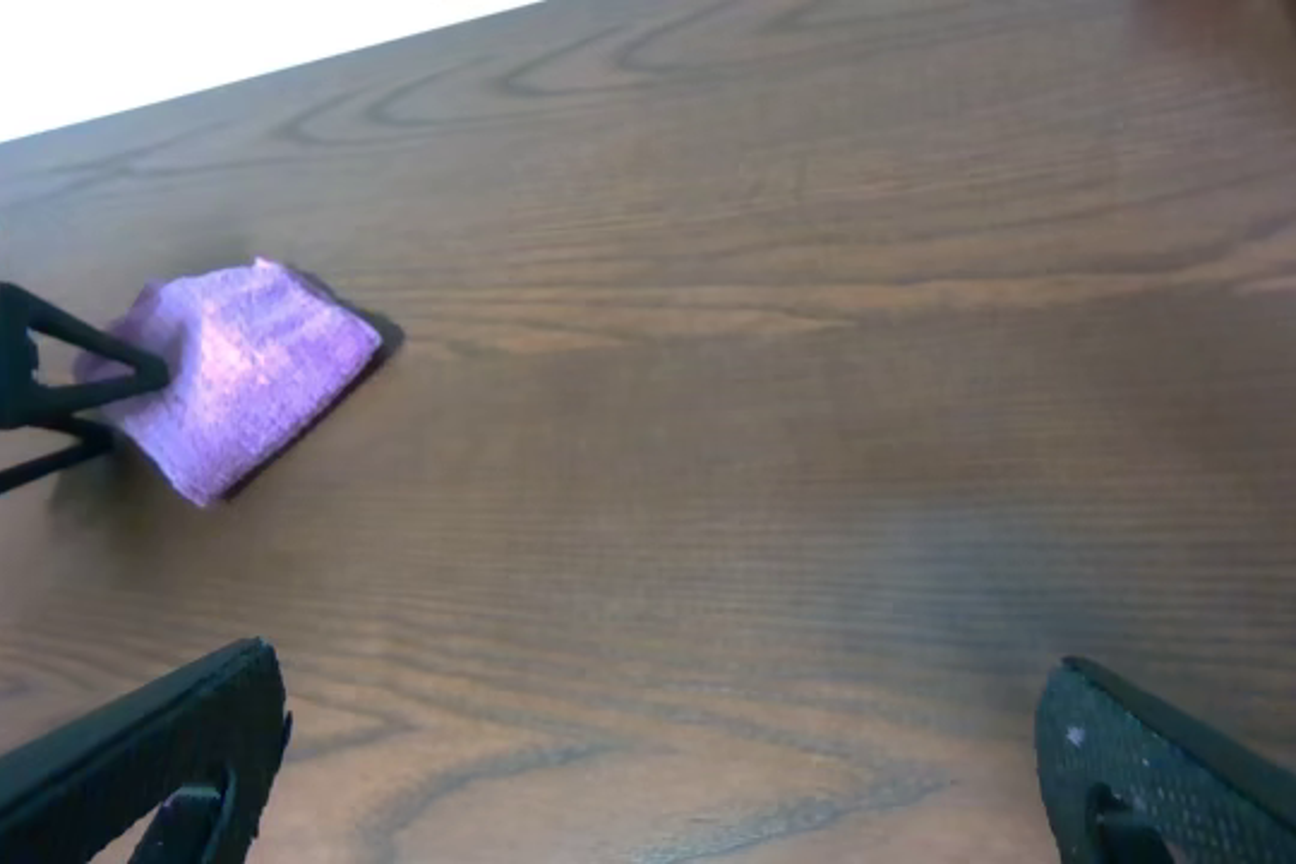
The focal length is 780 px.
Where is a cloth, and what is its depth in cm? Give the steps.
Location: (265, 349)
Edge pixels: (139, 444), (305, 278)
Span in pixels = √((305 − 139)² + (444 − 278)²) = 235 px
Physical span ≈ 12.5 cm
Depth = focal length × physical span / span in pixels = 780 × 12.5 / 235 = 41.5 cm
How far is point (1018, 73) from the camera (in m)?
0.390
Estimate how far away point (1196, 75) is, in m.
0.353
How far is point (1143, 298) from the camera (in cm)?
30.1
